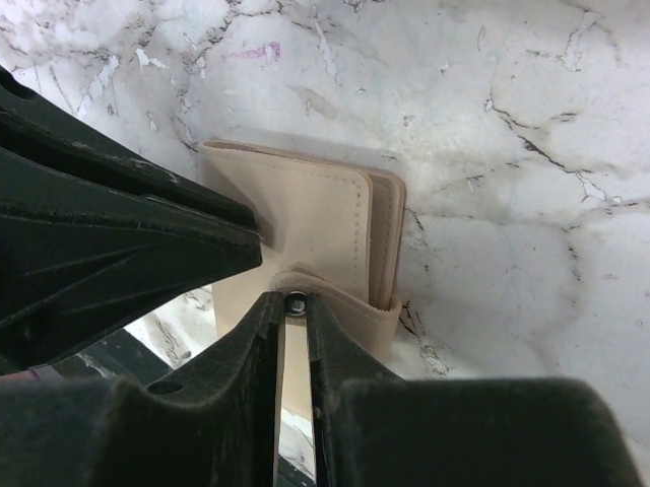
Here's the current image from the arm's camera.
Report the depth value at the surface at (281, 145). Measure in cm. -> 15.5
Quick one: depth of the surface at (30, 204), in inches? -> 3.7
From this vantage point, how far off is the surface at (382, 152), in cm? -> 13.5
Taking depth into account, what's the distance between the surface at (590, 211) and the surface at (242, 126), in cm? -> 11.5
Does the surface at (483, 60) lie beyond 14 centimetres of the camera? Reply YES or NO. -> NO
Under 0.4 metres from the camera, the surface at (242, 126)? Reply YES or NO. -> YES
